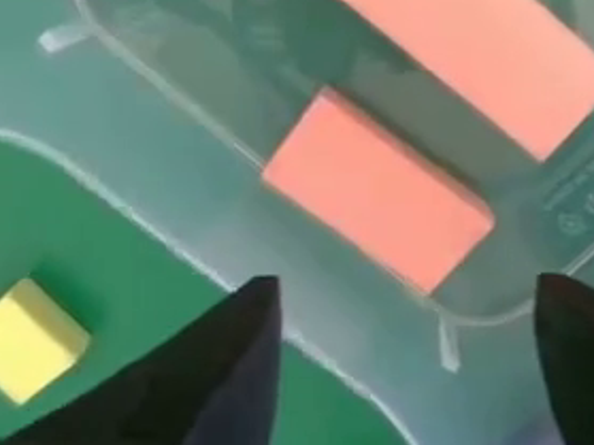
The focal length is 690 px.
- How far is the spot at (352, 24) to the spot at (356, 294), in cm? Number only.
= 7.7
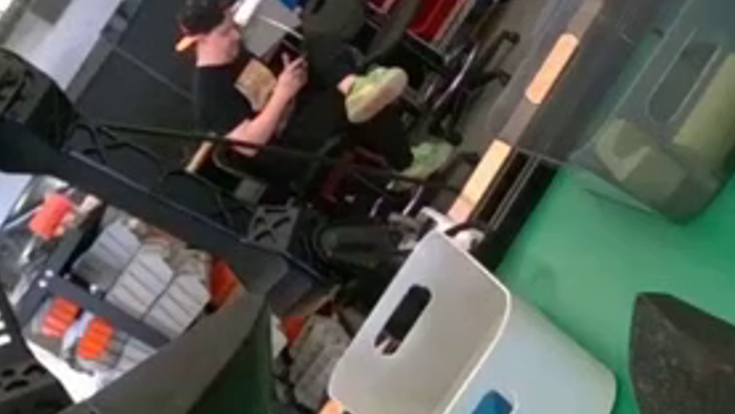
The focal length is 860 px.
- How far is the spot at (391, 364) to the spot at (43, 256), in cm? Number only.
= 217.2
